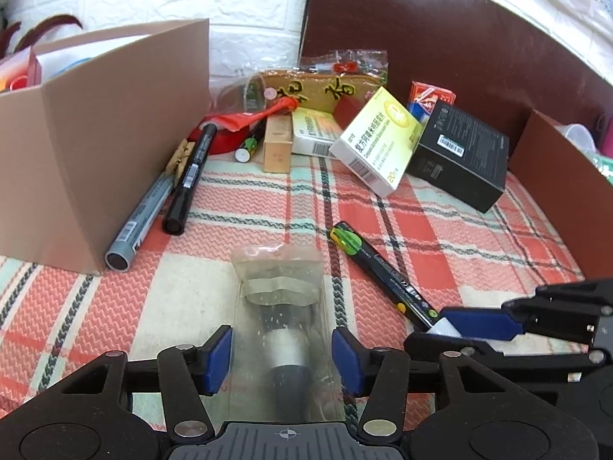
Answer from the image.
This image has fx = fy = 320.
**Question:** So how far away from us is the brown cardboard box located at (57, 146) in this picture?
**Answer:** approximately 108 millimetres

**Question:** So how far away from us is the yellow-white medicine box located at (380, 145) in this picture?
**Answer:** approximately 268 millimetres

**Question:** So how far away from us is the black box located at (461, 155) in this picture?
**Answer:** approximately 271 millimetres

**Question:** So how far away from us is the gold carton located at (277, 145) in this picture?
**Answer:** approximately 264 millimetres

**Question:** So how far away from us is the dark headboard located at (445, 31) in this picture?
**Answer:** approximately 299 millimetres

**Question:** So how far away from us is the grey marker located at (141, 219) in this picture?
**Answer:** approximately 193 millimetres

